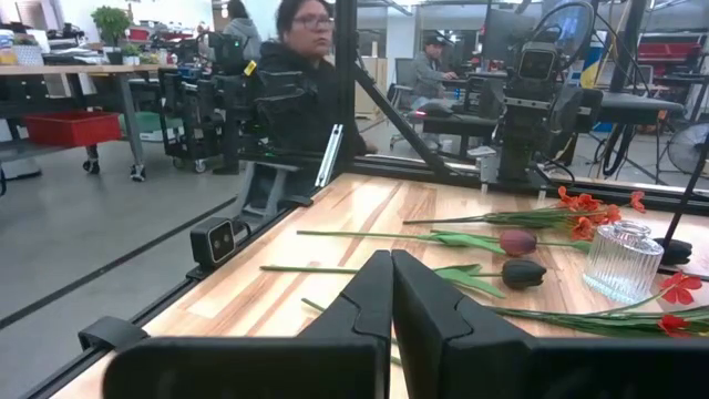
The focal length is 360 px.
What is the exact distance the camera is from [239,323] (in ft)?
1.154

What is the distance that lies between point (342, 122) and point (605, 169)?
4.142 feet

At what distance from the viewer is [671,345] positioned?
0.036m

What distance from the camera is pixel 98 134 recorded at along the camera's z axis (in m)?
3.032

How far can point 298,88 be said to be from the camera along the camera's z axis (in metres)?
0.856

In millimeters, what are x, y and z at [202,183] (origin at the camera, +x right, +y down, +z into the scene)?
(-1382, -158, 3238)

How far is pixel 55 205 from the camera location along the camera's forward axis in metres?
2.719

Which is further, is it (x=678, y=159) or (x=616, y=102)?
(x=678, y=159)

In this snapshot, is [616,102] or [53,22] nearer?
[616,102]

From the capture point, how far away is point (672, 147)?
3.704 m

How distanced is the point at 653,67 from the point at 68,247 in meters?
5.902

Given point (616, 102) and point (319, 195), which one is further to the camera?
point (616, 102)

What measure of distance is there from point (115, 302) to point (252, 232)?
1.575 meters

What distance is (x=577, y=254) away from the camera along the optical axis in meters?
0.493

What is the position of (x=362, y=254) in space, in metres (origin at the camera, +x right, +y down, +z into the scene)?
(0.010, 0.071, 0.482)

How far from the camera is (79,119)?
2978mm

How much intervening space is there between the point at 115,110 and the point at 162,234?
5.540 feet
